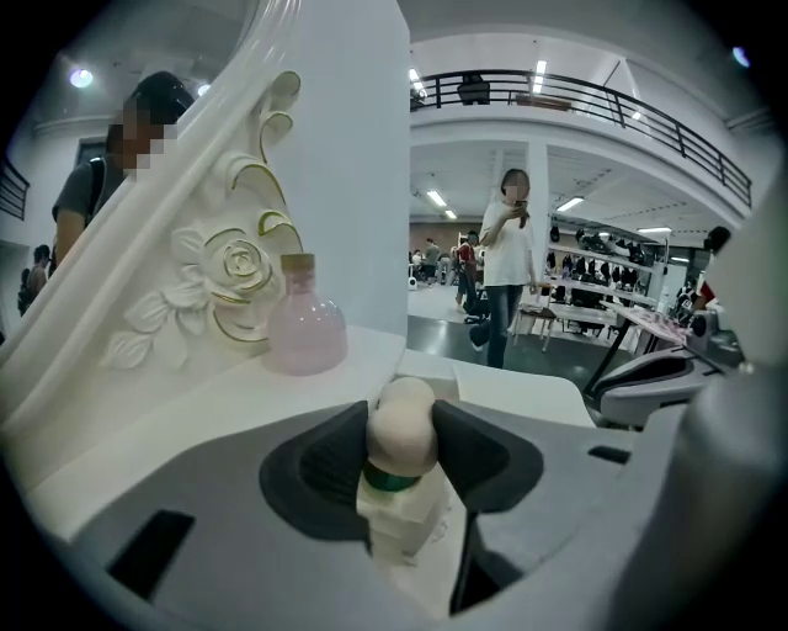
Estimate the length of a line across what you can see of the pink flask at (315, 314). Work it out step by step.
Physical span ≈ 6.4 cm
Endpoints: (271, 314), (341, 314)
Span in the image = 341 − 271 = 70 px
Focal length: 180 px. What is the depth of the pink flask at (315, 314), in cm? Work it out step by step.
Depth = focal length × physical span ÷ span in the image = 180 × 6.4 ÷ 70 = 16.5 cm
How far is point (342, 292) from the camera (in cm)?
33.8
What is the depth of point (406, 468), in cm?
7.8
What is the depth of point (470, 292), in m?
2.882
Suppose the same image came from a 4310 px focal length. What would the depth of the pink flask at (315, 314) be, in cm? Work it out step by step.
Depth = focal length × physical span ÷ span in the image = 4310 × 6.4 ÷ 70 = 394.1 cm
